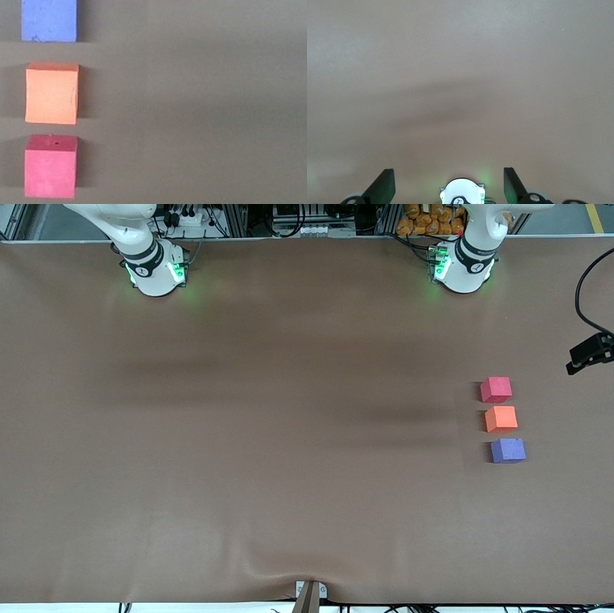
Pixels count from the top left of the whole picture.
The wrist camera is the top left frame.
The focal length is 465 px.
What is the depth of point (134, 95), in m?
0.60
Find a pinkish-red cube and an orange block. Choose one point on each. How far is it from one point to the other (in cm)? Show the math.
Pinkish-red cube: at (52, 167), depth ≈ 54.8 cm
Orange block: at (52, 93), depth ≈ 53.5 cm
Offset across the image ≈ 8.9 cm
Depth offset = 54.8 - 53.5 = 1.3 cm
Total distance = sqrt(offset across the image^2 + depth offset^2) = sqrt(8.9^2 + 1.3^2) = 9.0 cm
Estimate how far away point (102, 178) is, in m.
0.61
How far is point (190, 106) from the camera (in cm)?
60.2
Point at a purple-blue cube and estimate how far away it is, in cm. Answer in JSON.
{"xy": [48, 17], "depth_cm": 52.2}
